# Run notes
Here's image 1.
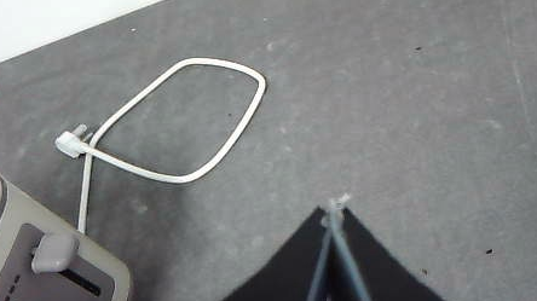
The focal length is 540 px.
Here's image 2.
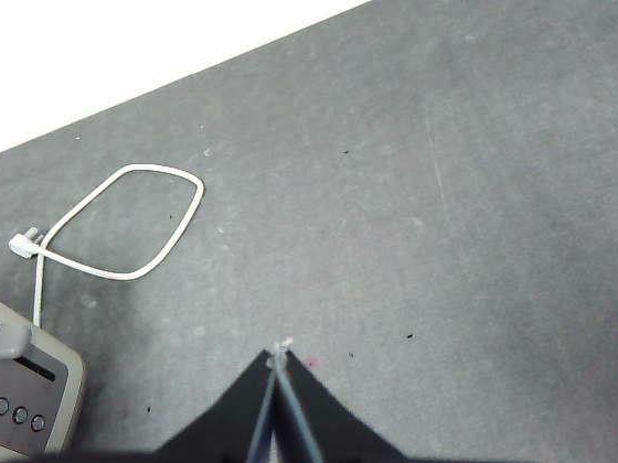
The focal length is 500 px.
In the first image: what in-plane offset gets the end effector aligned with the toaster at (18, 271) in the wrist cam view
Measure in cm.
left by 21.6, down by 16.1

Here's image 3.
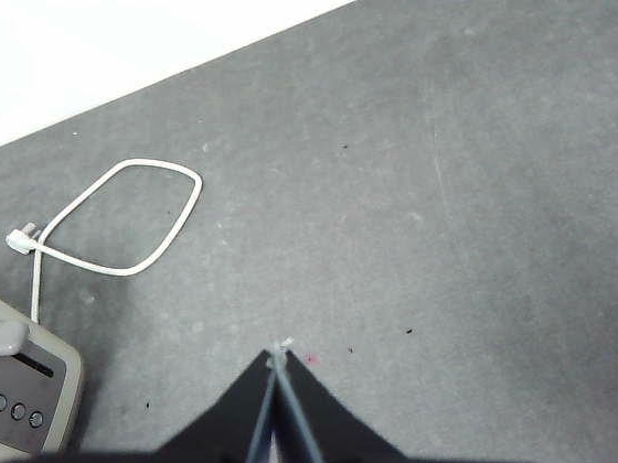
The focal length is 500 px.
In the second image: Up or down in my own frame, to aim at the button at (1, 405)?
down

